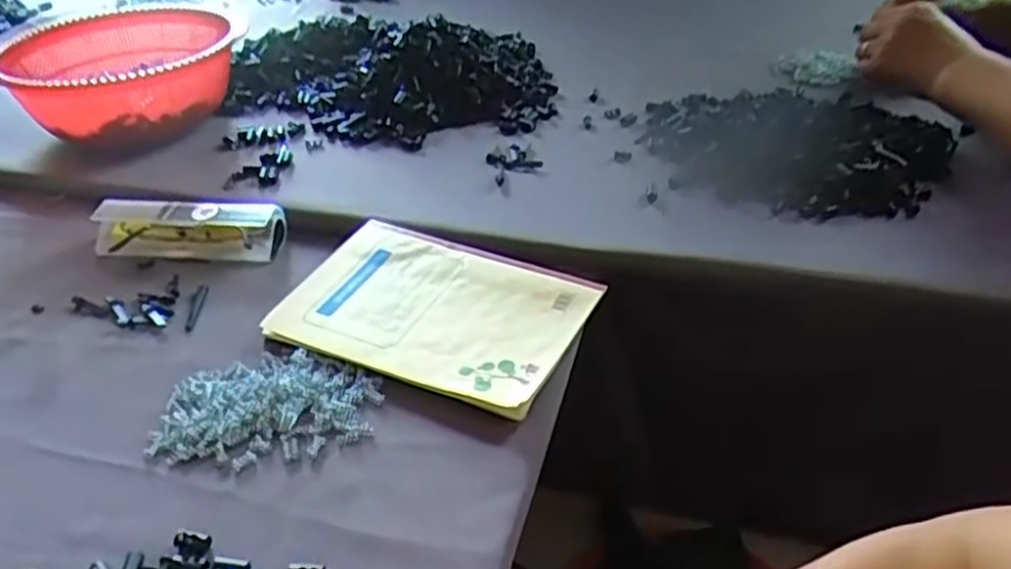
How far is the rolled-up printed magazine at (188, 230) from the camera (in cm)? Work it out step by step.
Edge pixels: (90, 219), (286, 226)
Real span ≈ 16.1 cm
Apparent span = √((286 - 90)² + (226 - 219)²) = 196 px
Focal length ≈ 780 px
Depth = focal length · real span / apparent span = 780 · 16.1 / 196 = 64.1 cm
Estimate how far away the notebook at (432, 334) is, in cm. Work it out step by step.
Edge pixels: (261, 327), (604, 288)
Real span ≈ 24.5 cm
Apparent span = √((604 - 261)² + (327 - 288)²) = 345 px
Depth = focal length · real span / apparent span = 780 · 24.5 / 345 = 55.4 cm
